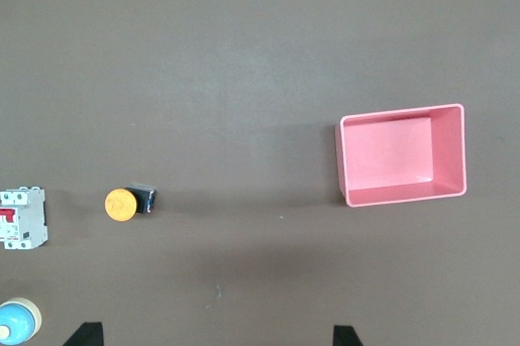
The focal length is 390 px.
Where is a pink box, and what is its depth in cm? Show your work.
Pixel: (403, 155)
Edge pixels: (339, 162), (463, 149)
Size in pixels = √((463 − 339)² + (162 − 149)²) = 125 px
Real size ≈ 15.4 cm
Depth = focal length × real size / size in pixels = 390 × 15.4 / 125 = 48.0 cm
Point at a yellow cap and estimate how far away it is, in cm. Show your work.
Pixel: (120, 204)
Edge pixels: (121, 189), (121, 221)
Size in pixels = 221 − 189 = 32 px
Real size ≈ 3.8 cm
Depth = focal length × real size / size in pixels = 390 × 3.8 / 32 = 46.3 cm
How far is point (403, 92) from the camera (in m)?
0.517
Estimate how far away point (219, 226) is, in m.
0.548
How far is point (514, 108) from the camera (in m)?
0.518
